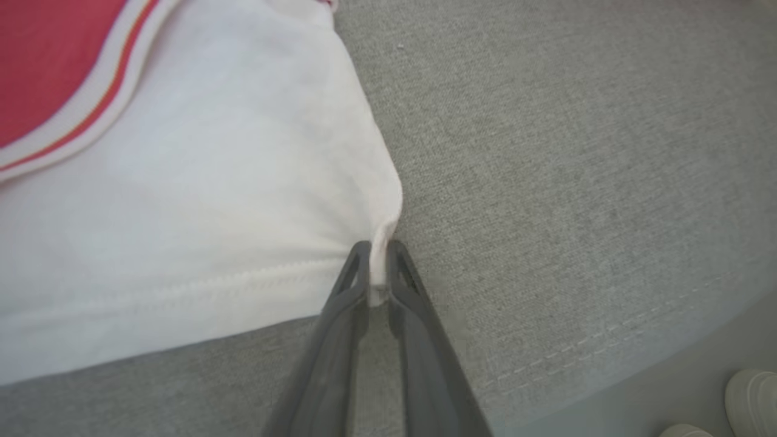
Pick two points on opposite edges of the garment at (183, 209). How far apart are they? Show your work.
Real size ≈ 10.1 cm
Edges: (149, 52), (212, 338)
Apparent size = √((212 − 149)² + (338 − 52)²) = 293 px
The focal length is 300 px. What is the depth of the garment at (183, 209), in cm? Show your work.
Depth = focal length × real size / apparent size = 300 × 10.1 / 293 = 10.3 cm
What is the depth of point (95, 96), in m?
0.10
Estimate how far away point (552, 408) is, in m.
0.10
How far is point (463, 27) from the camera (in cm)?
11.9
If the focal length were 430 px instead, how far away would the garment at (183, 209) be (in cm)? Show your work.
Depth = focal length × real size / apparent size = 430 × 10.1 / 293 = 14.8 cm
